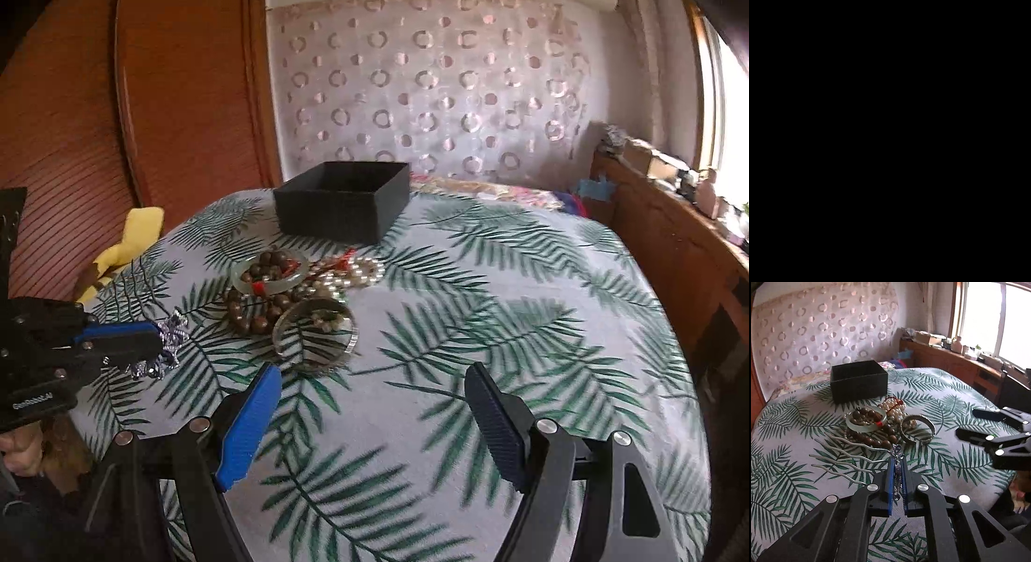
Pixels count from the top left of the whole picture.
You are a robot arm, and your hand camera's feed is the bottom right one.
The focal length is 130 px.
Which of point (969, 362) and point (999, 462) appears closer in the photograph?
point (999, 462)

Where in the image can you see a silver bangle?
[918,430]

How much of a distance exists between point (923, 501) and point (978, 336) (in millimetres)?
2103

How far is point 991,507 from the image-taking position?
11.6cm

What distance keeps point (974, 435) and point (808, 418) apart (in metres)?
0.296

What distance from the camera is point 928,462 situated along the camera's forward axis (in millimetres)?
181

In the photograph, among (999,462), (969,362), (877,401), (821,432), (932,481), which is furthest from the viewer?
(969,362)

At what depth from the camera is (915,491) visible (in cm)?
7.5

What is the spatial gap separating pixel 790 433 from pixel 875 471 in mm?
190

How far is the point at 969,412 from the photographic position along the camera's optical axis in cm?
28.4

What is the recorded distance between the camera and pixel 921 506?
2.53 inches

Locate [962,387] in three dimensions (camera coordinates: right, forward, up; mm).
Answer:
(241, 393, 120)

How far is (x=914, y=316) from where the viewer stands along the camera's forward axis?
1.795 meters

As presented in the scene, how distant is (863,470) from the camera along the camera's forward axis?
0.546 feet

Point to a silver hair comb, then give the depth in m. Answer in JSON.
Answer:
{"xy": [846, 454], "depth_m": 0.185}

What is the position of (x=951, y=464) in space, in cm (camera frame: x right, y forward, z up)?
(9.1, 17.8, -6.3)

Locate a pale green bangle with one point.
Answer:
[866,422]

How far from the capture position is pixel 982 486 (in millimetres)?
144

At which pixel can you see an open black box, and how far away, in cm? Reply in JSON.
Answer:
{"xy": [859, 380], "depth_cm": 26.4}

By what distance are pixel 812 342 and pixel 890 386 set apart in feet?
6.214

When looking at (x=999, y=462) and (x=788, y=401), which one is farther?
(x=788, y=401)
